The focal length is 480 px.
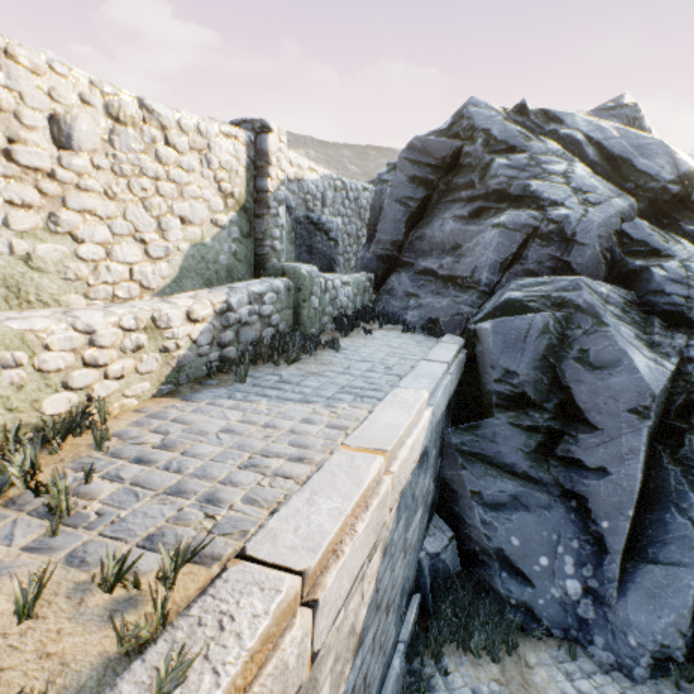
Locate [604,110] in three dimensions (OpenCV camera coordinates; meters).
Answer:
(8.15, -7.41, 15.50)

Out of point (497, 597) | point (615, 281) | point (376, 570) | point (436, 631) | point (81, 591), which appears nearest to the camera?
point (81, 591)

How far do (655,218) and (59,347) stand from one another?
966 centimetres

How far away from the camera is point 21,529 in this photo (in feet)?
8.54

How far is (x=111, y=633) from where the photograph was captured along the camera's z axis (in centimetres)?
194

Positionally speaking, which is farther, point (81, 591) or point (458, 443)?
point (458, 443)

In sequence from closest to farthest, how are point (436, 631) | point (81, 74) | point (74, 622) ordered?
point (74, 622)
point (81, 74)
point (436, 631)

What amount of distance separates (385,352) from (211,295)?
2828 mm

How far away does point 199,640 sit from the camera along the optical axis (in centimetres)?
176

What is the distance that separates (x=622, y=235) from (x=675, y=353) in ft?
8.02

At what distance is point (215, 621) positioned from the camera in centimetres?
186

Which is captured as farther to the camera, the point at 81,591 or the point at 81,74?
the point at 81,74

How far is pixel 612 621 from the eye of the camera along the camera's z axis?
5818mm

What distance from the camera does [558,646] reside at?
19.1 feet

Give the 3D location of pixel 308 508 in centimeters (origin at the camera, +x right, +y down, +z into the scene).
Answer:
(-22, 93, 270)

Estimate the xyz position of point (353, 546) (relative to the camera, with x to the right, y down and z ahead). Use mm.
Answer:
(41, 1142, 2664)

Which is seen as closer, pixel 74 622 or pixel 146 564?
pixel 74 622

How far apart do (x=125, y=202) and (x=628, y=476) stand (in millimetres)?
6912

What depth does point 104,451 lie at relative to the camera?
353cm

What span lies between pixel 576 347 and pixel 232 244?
5216 millimetres

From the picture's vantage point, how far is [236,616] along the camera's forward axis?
1887 mm

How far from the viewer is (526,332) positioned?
274 inches

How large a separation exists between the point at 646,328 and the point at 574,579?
387 cm
